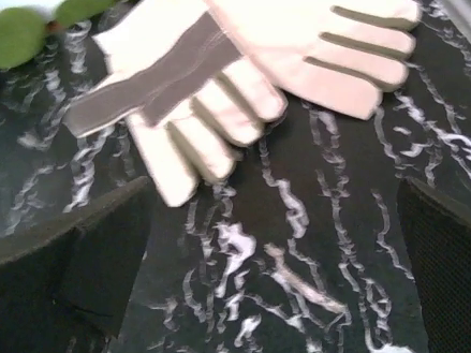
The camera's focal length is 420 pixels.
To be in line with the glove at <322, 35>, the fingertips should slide 39 millimeters to the right.
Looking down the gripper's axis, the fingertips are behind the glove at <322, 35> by 255 millimeters.
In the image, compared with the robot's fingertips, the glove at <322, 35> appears higher.
